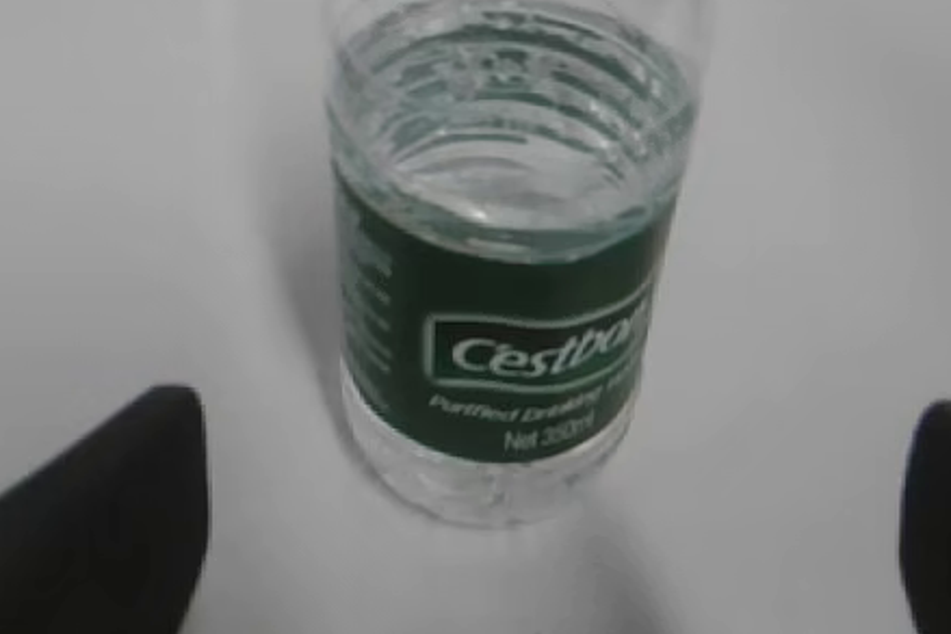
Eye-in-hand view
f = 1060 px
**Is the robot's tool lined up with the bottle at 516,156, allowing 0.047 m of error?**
Yes

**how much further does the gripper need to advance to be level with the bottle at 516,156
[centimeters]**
4.2 cm

